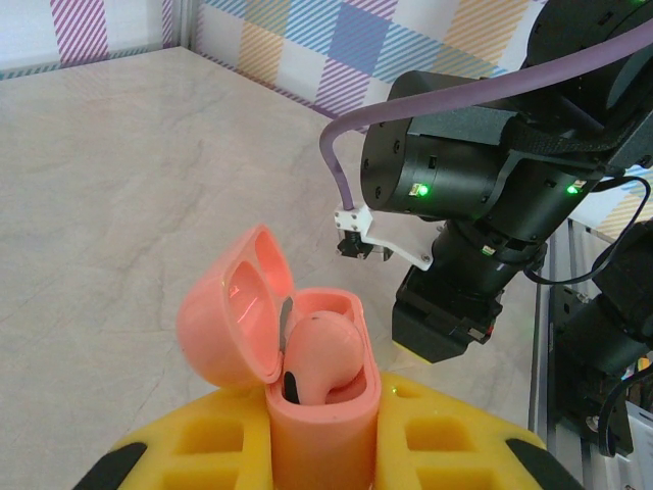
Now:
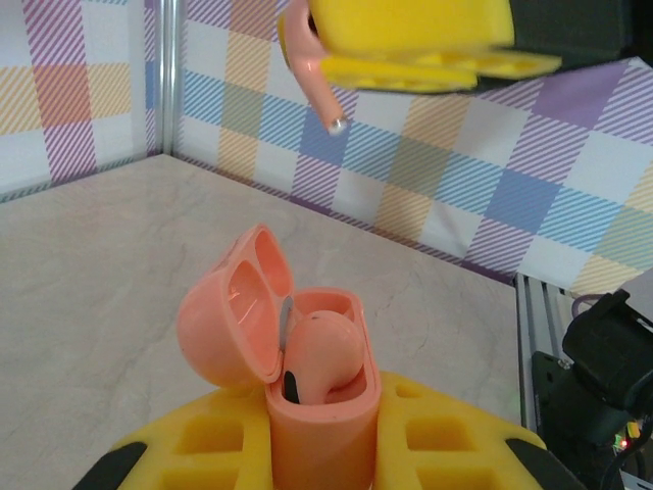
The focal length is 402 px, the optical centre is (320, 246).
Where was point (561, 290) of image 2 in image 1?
[587, 229]
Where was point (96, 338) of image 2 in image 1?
[109, 222]
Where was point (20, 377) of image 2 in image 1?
[34, 251]
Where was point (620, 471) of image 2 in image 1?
[624, 399]
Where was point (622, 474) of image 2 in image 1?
[627, 404]
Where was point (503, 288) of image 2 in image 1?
hidden
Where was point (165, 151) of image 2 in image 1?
[182, 44]
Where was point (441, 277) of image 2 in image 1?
hidden
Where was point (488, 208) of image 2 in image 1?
hidden
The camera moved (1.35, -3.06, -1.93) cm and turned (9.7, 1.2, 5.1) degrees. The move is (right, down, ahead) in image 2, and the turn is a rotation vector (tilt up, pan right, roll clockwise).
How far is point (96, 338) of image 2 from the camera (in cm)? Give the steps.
Same point in image 1: (109, 222)
Lens distortion: small
Corrected for the turn = (109, 222) rotated by (-9.7, -1.2, -5.1) degrees = (98, 310)
Parallax in y = 310 − 338 = -28 px
Pixels from centre = 310 − 246 = 64 px
Depth = (focal length × move down − pixels from centre × move ahead) / parallax = (402 × (-3.06) − 64 × (-1.93)) / (-28) = (-1230.12 − (-123.52)) / (-28) = -1106.6 / (-28) = 39.5 cm
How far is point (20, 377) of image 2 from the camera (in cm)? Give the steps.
Same point in image 1: (34, 251)
Lens distortion: small
Corrected for the turn = (34, 251) rotated by (-9.7, -1.2, -5.1) degrees = (19, 347)
Parallax in y = 347 − 377 = -30 px
Pixels from centre = 347 − 246 = 101 px
Depth = (focal length × move down − pixels from centre × move ahead) / parallax = (402 × (-3.06) − 101 × (-1.93)) / (-30) = (-1230.12 − (-194.93)) / (-30) = -1035.19 / (-30) = 34.5 cm
